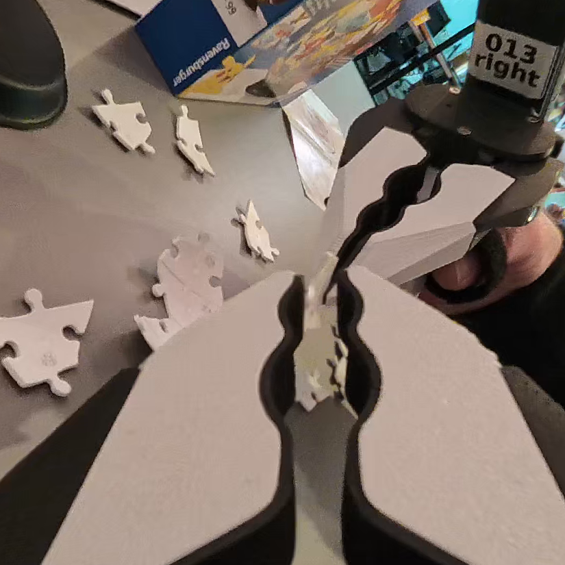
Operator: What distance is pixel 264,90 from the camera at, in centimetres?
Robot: 43.2 centimetres
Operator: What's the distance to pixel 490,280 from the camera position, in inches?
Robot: 8.7 inches
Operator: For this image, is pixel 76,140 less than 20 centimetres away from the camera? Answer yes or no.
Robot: no
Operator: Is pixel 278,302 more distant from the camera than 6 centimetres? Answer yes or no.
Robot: yes
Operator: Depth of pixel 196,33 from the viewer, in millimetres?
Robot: 332 millimetres
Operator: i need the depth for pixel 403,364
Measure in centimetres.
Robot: 9.3 centimetres
